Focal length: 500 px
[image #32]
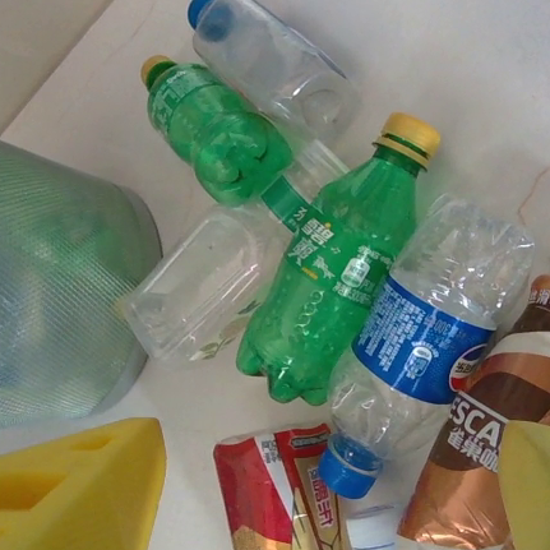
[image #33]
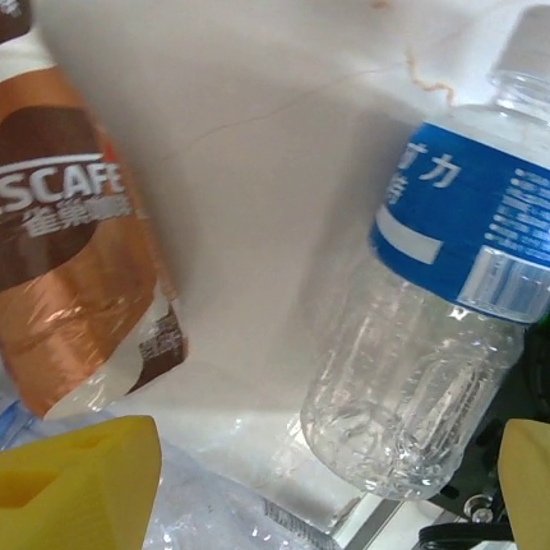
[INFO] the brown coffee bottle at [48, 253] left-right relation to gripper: Left
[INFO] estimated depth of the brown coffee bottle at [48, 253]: 14.5 cm
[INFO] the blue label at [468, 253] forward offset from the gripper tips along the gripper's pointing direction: 5.9 cm
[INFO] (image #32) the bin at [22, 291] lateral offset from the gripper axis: Left by 19.1 cm
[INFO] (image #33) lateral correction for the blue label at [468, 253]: Right by 3.8 cm
